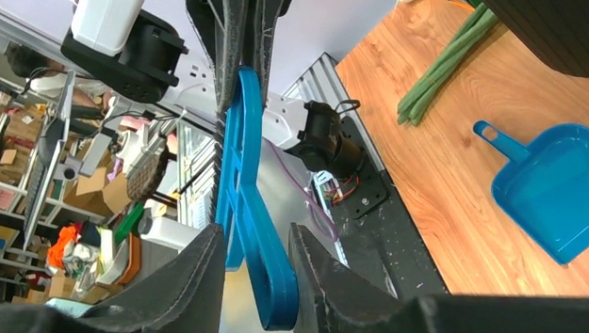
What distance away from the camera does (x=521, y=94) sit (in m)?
0.54

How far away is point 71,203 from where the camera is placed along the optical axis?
3726mm

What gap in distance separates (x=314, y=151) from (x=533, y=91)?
0.28 m

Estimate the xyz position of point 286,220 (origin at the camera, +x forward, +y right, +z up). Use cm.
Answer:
(77.1, -1.6, -10.4)

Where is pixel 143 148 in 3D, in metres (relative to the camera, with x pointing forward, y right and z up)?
(1.454, -0.559, 0.068)

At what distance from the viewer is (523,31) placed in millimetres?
451

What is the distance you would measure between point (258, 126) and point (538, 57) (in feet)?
1.53

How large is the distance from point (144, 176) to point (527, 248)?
5.463 ft

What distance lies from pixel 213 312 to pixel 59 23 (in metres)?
0.82

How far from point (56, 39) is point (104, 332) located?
87.5cm

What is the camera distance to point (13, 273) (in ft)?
12.69

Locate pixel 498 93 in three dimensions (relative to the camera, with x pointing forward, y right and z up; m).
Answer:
(0.562, 0.268, 0.096)

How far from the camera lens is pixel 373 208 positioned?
627 millimetres

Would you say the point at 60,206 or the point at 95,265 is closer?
the point at 95,265

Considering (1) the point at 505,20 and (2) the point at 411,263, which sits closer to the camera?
(1) the point at 505,20

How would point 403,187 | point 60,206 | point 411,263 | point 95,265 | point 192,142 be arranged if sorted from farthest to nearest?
point 60,206 > point 95,265 > point 192,142 > point 403,187 > point 411,263

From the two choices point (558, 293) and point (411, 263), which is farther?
point (411, 263)

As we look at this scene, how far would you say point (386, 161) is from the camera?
65.3 cm

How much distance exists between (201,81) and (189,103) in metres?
0.04

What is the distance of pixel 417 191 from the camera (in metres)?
0.59

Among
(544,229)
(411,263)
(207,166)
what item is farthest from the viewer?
(207,166)

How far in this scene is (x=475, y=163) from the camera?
0.55 m

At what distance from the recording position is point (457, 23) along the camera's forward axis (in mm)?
659
